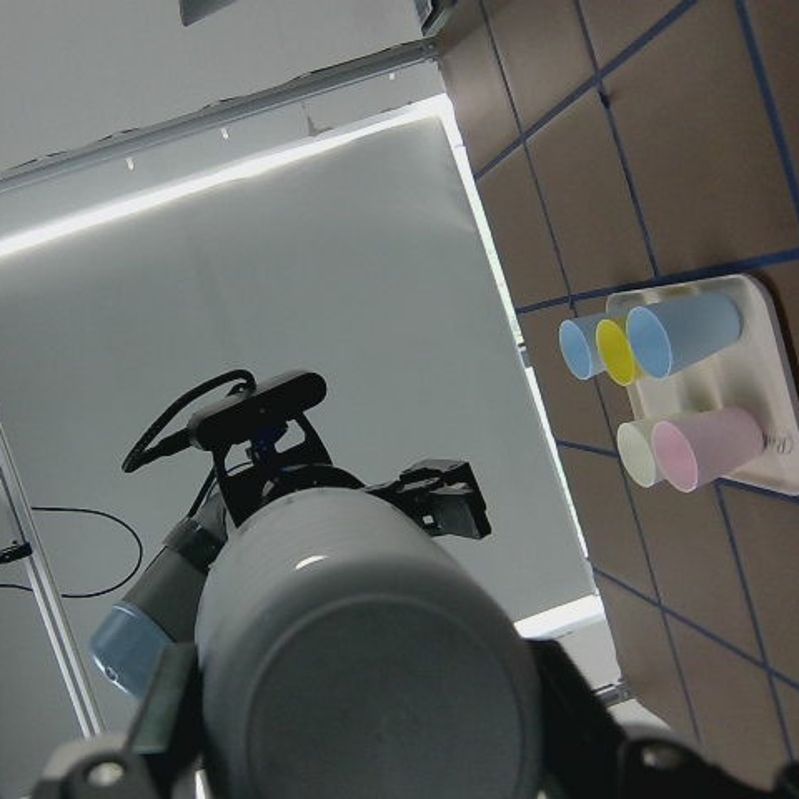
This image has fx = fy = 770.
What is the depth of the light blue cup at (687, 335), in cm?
75.8
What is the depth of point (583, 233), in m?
1.015
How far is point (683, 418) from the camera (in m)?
0.801
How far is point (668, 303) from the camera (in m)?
0.767
